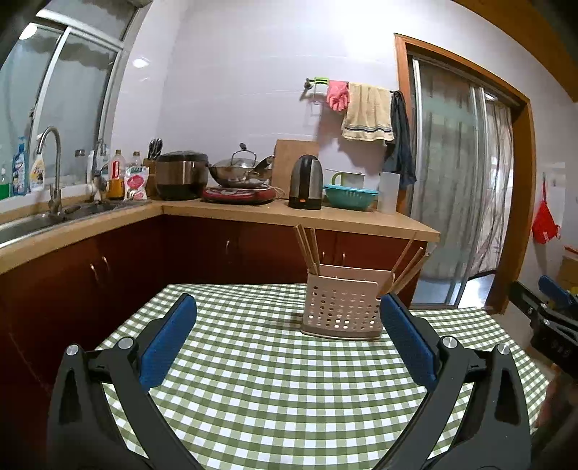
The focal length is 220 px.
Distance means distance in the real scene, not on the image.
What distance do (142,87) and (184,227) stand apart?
1154mm

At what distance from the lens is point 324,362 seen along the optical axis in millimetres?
360

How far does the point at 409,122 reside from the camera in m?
1.043

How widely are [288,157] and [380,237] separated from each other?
0.734 metres

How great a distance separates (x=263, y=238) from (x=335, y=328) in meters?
0.460

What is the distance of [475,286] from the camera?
61.50 inches

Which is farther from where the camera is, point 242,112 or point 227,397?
point 242,112

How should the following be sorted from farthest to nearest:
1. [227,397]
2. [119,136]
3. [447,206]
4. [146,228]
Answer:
[447,206], [119,136], [146,228], [227,397]

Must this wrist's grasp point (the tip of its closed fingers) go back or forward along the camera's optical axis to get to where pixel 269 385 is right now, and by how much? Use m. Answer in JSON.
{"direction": "forward", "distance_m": 0.169}

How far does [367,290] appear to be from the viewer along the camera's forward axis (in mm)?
393

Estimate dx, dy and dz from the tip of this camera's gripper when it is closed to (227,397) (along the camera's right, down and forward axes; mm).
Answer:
(-93, 214, 131)

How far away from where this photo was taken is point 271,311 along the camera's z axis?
51.8cm

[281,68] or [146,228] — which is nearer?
[146,228]

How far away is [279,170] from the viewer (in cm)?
124.1

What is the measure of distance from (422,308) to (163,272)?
182.2 cm

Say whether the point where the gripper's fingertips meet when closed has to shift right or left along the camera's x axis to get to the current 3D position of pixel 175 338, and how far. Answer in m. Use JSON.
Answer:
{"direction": "left", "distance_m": 0.051}

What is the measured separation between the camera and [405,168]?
1090 mm

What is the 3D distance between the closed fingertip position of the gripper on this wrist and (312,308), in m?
0.320

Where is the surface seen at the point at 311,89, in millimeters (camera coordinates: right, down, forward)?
(138, -875, 1145)

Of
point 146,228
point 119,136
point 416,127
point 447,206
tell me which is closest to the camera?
point 146,228

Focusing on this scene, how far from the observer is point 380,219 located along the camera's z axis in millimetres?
844

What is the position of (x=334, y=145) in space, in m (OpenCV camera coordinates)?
(0.268, -0.512, 1.215)

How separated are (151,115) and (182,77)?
14.19 inches

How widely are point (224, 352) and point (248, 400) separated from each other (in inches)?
4.74

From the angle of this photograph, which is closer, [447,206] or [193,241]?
[193,241]

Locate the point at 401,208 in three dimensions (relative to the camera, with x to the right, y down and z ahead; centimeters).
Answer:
(67.1, -15.0, 120.4)

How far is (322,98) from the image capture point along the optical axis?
45.41 inches
